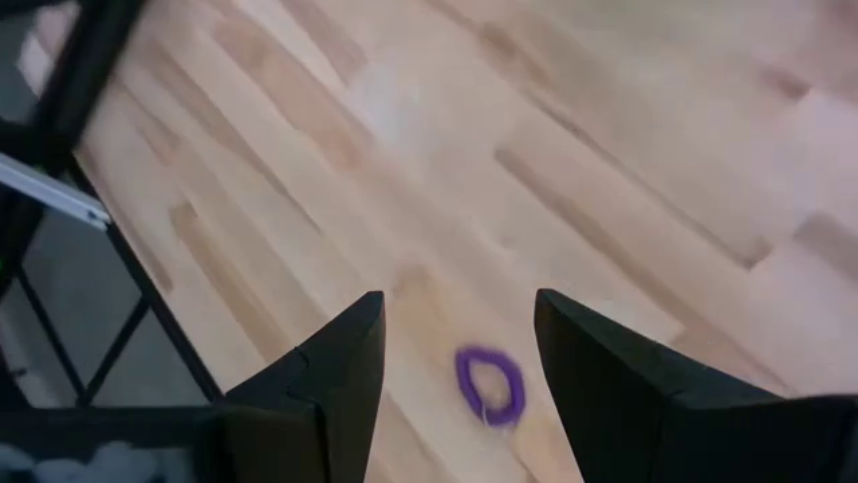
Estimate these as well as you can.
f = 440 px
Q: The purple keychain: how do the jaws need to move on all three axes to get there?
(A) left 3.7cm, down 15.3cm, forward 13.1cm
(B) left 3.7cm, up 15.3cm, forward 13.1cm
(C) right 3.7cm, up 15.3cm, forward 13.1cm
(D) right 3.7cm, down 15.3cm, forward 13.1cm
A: D
